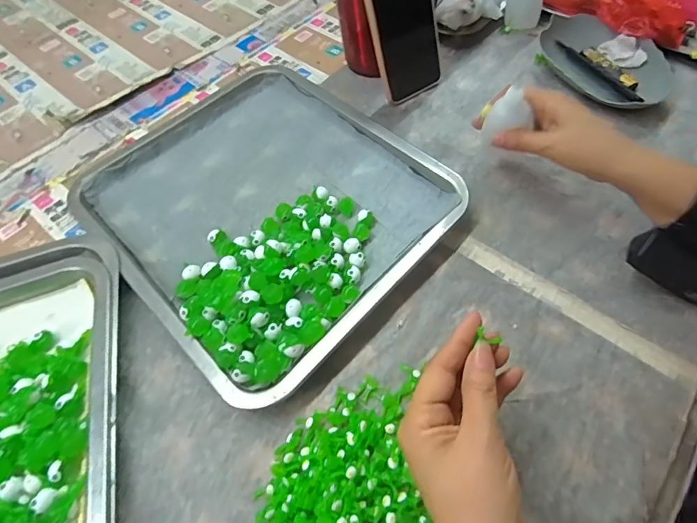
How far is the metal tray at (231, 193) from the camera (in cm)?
43.2
